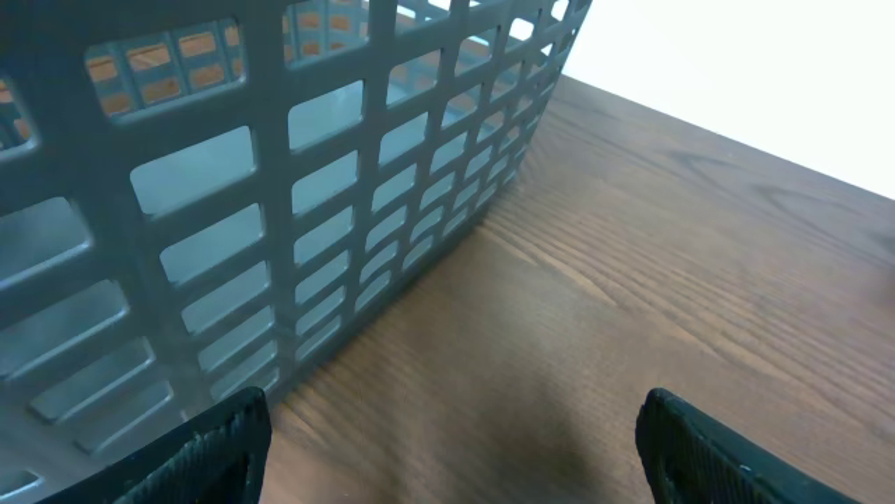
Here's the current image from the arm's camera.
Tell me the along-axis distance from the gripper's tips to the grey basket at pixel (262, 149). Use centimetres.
3.6
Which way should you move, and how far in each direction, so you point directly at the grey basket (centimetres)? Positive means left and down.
[+4.4, -4.7]
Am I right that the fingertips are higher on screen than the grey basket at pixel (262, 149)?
no
